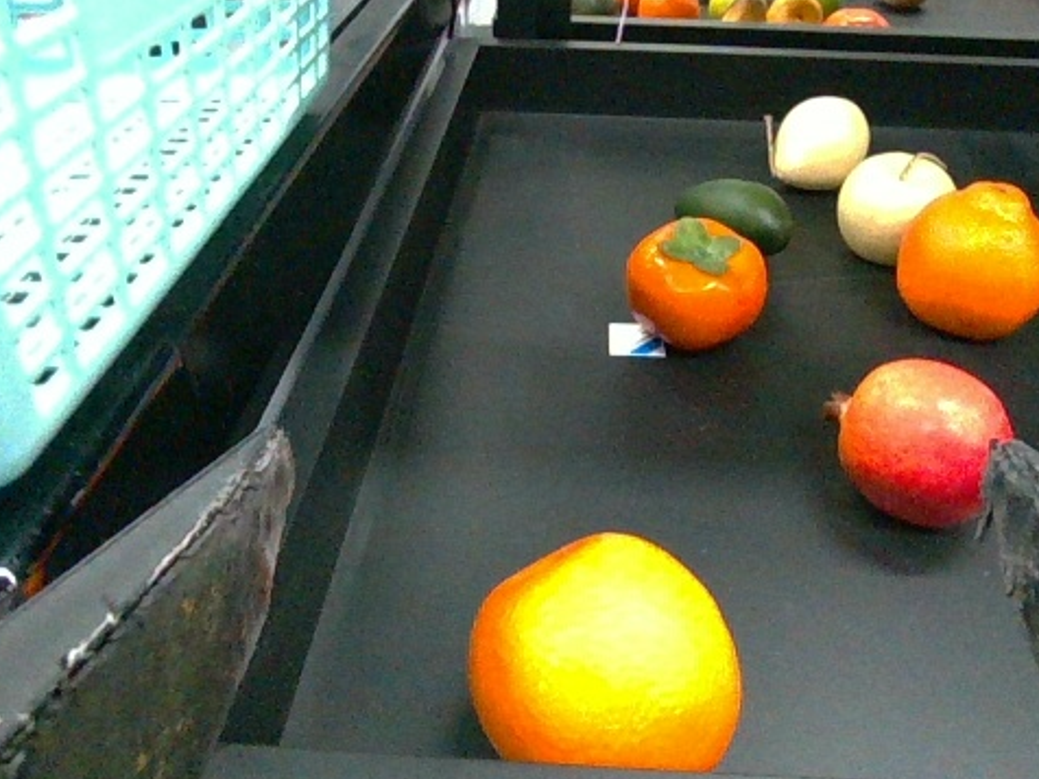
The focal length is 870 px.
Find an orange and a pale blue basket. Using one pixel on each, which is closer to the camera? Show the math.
Orange: at (607, 653), depth ~ 29.0 cm
Pale blue basket: at (79, 73), depth ~ 23.2 cm
Compare the depths: 23.2 < 29.0
Closer to the camera: pale blue basket
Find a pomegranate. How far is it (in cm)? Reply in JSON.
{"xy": [922, 441], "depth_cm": 40.9}
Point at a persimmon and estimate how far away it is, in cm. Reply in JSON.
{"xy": [695, 282], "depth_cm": 54.7}
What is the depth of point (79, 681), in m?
0.064
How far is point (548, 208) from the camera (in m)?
0.750
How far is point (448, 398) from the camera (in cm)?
53.8
